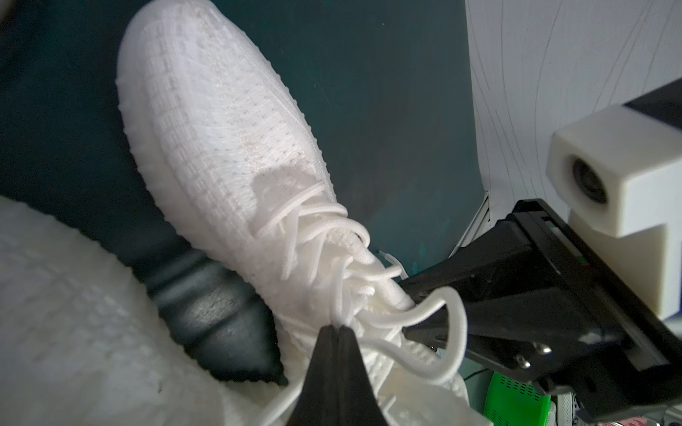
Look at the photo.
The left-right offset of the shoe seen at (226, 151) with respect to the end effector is 4.4 cm left.
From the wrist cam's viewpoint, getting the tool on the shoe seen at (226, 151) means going up.
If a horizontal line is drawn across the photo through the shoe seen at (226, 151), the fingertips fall below it.
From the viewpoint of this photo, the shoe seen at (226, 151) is 9.4 cm away.
